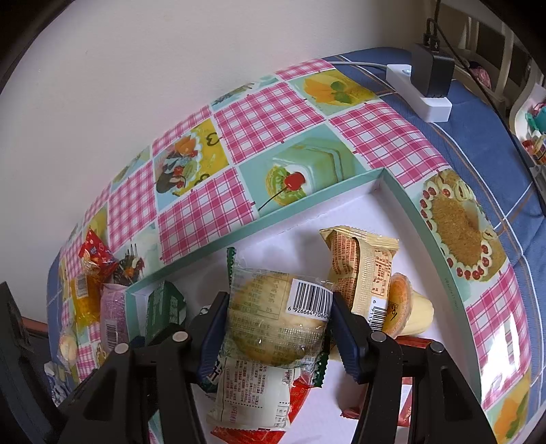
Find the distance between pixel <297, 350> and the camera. 3.5 inches.
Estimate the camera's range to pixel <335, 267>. 5.0 inches.
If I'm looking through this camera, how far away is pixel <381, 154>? 7.2 inches.
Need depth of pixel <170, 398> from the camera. 1.7 inches.
